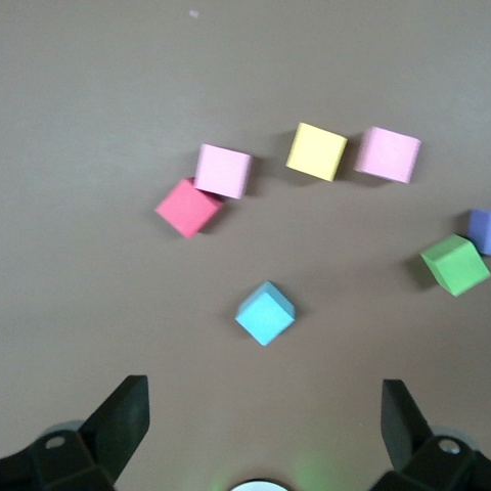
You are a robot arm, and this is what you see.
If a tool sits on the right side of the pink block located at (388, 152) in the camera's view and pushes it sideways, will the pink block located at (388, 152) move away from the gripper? no
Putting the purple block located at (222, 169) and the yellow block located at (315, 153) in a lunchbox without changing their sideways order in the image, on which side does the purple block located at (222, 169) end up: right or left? left
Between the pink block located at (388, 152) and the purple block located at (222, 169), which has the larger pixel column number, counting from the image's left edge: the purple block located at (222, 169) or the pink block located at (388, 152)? the pink block
